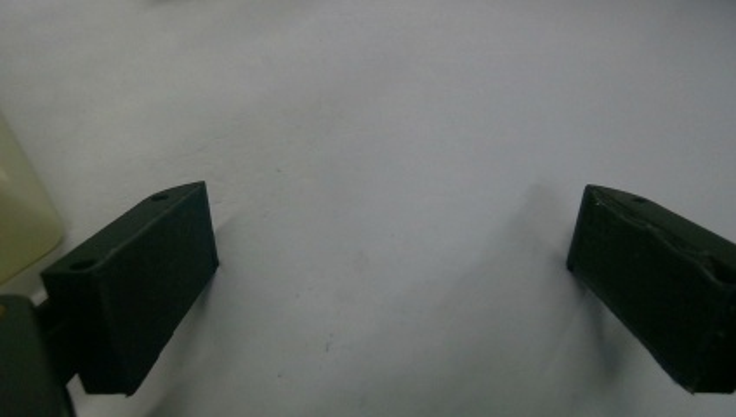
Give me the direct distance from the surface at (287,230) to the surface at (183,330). 34 mm
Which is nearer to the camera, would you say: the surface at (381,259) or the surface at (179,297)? The surface at (179,297)
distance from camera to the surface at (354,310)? 92 mm
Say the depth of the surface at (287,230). 100 mm
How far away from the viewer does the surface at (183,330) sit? 89 mm
